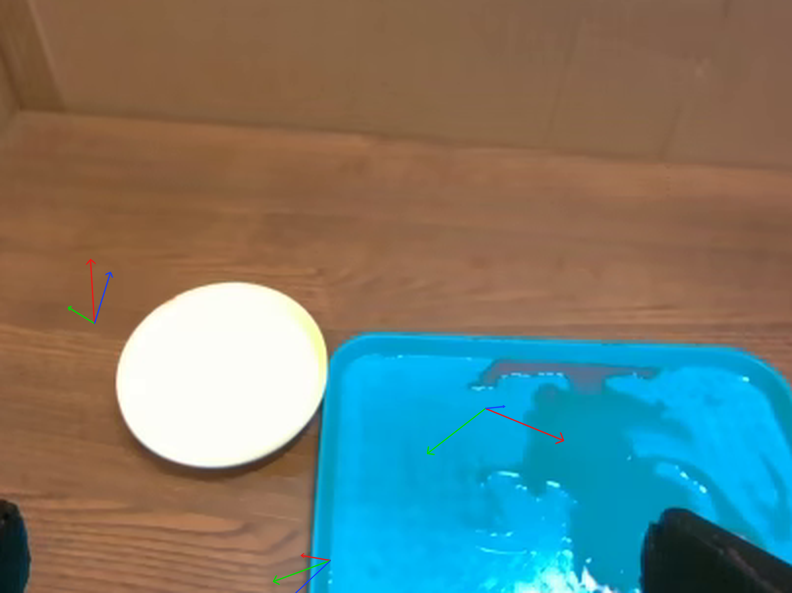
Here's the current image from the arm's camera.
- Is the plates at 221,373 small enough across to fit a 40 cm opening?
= Yes.
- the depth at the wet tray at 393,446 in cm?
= 54.4
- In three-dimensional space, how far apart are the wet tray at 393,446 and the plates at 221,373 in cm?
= 17.3
